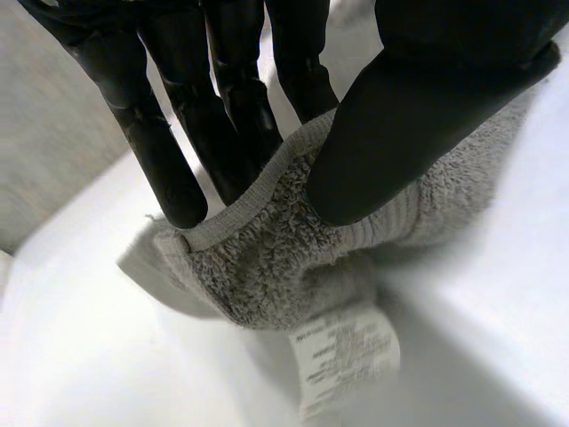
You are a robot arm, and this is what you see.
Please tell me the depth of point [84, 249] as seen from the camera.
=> 482 millimeters
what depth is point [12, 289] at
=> 502 millimeters
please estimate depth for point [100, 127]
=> 583 millimeters
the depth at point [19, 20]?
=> 481 millimeters
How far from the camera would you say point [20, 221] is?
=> 586 millimeters
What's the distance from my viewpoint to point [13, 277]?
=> 527 millimeters
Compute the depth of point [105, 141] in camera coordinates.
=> 595 millimeters
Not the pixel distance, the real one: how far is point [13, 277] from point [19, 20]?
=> 371 millimeters
